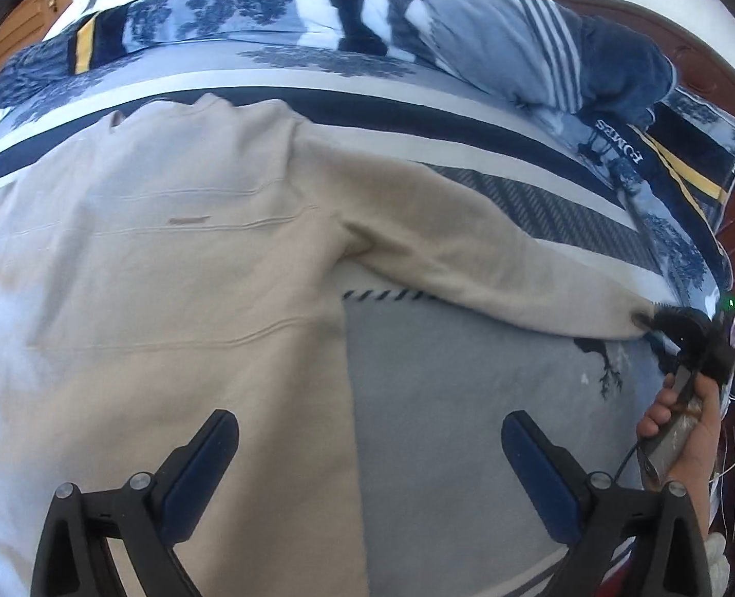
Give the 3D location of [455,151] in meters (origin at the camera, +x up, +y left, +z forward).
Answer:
(0.199, -0.117, 0.381)

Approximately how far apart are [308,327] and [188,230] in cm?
12.7

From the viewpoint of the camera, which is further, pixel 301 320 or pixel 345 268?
pixel 345 268

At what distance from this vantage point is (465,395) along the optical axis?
0.781ft

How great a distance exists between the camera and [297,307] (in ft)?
0.67

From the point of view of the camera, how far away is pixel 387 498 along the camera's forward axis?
0.629 feet

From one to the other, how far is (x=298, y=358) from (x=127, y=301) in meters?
0.14

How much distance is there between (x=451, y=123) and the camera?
416 mm

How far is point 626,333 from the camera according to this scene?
12.25 inches

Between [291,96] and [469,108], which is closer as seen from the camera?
[291,96]

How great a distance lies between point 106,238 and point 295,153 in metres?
0.19

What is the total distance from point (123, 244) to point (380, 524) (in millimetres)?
291

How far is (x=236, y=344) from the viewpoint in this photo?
18.5cm

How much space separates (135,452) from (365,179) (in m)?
0.28

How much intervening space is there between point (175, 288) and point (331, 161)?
17.3 centimetres

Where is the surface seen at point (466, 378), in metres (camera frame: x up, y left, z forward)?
(-0.065, -0.081, 0.245)

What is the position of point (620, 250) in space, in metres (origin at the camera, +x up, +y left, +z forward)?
(0.092, -0.431, 0.407)

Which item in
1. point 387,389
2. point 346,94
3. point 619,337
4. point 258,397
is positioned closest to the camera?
point 258,397

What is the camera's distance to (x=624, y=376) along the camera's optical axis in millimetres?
298

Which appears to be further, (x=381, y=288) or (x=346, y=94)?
(x=346, y=94)

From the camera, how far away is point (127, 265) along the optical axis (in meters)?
0.19

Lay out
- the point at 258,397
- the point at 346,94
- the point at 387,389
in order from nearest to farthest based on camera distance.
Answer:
1. the point at 258,397
2. the point at 387,389
3. the point at 346,94

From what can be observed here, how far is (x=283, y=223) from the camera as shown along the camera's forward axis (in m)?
0.24
